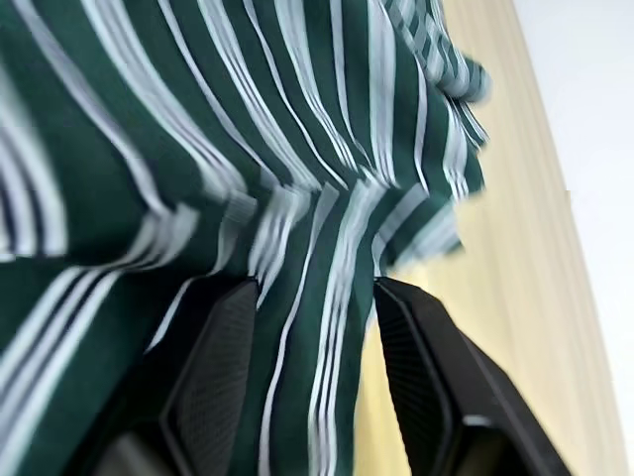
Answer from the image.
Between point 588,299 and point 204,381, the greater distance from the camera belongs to point 588,299.
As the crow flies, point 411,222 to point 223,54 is 101 mm.
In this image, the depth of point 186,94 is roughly 84 mm.
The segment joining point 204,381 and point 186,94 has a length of 75 mm.
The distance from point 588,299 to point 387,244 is 431 mm.
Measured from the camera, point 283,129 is 111 mm away.
